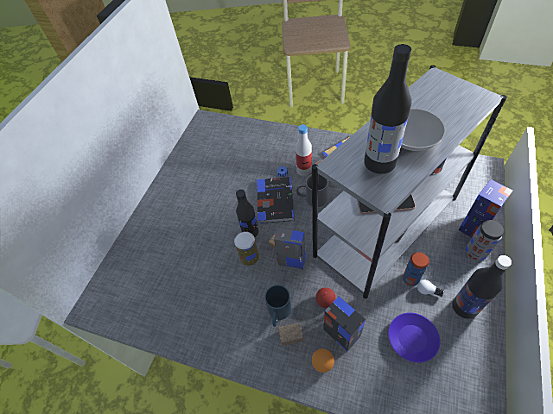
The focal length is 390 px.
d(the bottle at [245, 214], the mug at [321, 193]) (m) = 0.29
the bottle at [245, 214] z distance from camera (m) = 1.26
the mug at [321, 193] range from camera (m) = 1.37
